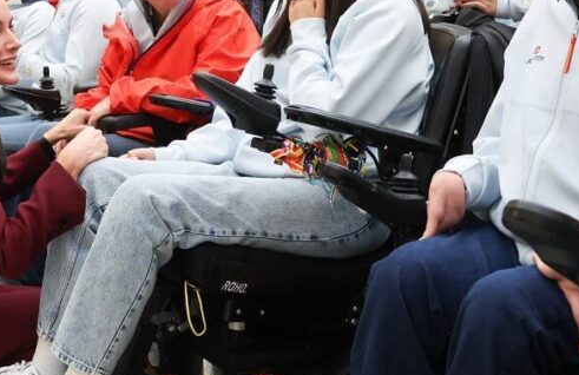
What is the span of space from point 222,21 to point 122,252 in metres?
1.28

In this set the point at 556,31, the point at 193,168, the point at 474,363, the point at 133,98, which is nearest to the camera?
the point at 474,363

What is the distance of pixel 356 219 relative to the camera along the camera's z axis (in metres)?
1.90

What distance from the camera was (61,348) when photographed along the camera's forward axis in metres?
1.79

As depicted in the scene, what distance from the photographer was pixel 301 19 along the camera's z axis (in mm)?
2071

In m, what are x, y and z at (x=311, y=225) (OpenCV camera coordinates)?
(0.04, 0.07, 1.85)

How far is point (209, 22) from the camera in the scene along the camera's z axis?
9.48ft

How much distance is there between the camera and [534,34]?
5.38ft

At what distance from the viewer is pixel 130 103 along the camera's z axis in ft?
8.91

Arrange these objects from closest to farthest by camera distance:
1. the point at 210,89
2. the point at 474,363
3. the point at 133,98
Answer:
the point at 474,363
the point at 210,89
the point at 133,98

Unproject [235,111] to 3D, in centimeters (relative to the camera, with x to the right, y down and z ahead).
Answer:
(-10, -14, 191)

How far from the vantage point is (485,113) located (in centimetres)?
193

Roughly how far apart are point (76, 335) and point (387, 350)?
1.99ft

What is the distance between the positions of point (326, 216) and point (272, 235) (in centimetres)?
11

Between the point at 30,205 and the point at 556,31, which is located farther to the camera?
the point at 30,205

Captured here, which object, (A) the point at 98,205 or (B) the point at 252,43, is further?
(B) the point at 252,43

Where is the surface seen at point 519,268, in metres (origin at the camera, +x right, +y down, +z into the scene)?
(0.31, 0.11, 1.40)

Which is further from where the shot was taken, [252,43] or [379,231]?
[252,43]

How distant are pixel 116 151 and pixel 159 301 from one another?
3.04 ft

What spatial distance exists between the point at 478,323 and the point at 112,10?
2659 millimetres

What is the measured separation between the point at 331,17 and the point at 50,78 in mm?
1445

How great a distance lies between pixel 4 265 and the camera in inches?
75.9

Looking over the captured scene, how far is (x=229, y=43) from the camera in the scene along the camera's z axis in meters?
2.88
